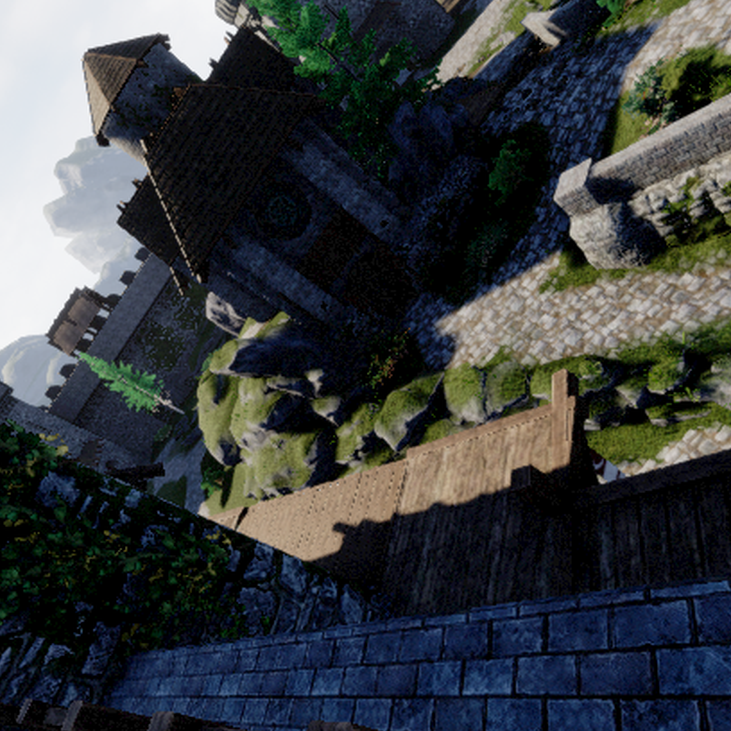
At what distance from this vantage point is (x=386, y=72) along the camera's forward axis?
22923mm

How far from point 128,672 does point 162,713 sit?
6.27 meters

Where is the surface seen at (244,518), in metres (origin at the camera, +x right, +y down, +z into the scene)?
(-3.68, 4.76, 17.44)

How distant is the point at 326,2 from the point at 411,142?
128 ft

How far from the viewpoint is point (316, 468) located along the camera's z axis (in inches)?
878

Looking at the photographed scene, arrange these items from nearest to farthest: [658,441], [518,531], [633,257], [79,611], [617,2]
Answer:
[79,611] → [518,531] → [658,441] → [633,257] → [617,2]

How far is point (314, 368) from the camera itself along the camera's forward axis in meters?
21.7

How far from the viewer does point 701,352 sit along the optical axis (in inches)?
537

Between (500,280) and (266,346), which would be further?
(266,346)

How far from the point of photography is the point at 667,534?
6.72 m

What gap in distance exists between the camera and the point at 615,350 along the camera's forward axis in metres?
15.2

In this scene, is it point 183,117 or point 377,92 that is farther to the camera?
point 377,92

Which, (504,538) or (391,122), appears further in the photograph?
(391,122)

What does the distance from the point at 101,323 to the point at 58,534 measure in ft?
202

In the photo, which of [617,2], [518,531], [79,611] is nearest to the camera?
[79,611]

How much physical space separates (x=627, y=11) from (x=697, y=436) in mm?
13759

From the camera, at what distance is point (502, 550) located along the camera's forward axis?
8540mm

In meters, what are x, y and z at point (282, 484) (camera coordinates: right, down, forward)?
(-3.45, 5.08, 23.87)

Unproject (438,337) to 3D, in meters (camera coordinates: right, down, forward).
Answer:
(2.66, -0.92, 20.77)

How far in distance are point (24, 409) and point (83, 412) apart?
7.30 meters

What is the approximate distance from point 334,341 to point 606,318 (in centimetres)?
1057

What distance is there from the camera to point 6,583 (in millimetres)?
6728

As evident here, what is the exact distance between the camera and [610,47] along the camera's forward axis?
60.5ft
